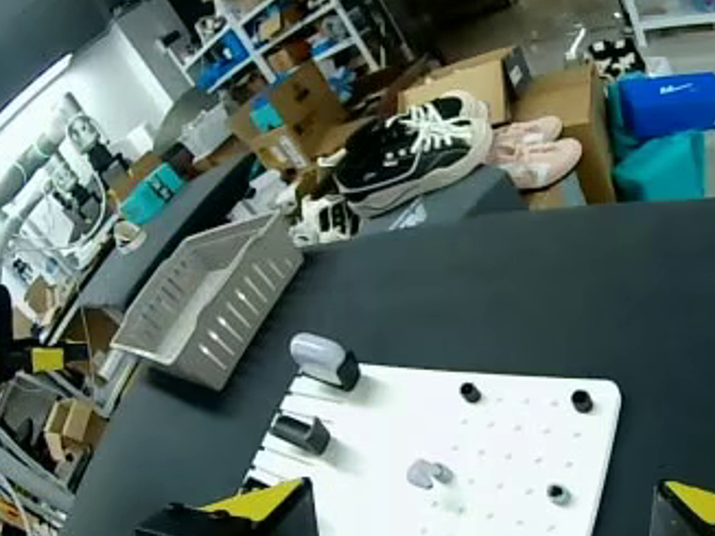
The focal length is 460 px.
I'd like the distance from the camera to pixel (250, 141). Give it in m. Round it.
3.00 metres

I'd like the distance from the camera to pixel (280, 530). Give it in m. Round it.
0.09 metres

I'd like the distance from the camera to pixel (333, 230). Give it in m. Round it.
1.02 metres

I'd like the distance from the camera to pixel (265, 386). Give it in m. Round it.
0.49 metres

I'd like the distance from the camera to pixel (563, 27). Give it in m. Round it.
3.26 metres

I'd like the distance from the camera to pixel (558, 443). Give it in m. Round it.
0.25 metres

